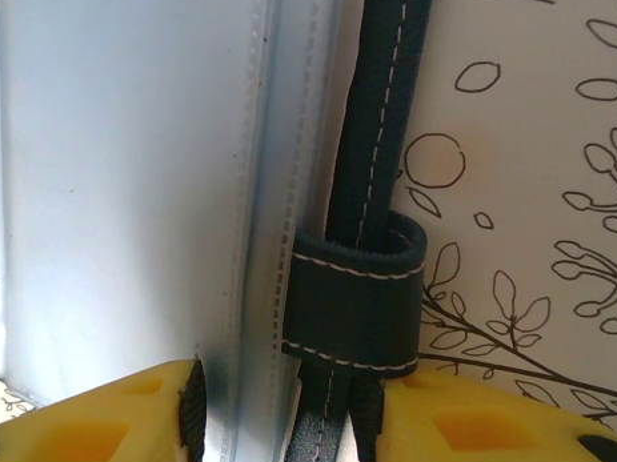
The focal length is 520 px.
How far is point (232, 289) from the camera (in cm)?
8.4
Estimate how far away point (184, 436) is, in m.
0.075
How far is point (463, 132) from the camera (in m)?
0.078
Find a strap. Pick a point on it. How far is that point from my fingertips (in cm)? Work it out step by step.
Where the fingertips would meet: pixel (281, 381), depth ≈ 9.3 cm
Strap: pixel (355, 302), depth ≈ 7.4 cm
Ahead = object depth − fingertip depth = 7.4 − 9.3 = -1.9 cm
Right of the fingertips ≈ 1.0 cm
Down from the fingertips ≈ -1.9 cm
Straight-line distance = √(ahead² + right² + down²) = √((-1.9)² + 1.0² + (-1.9)²) = 2.9 cm
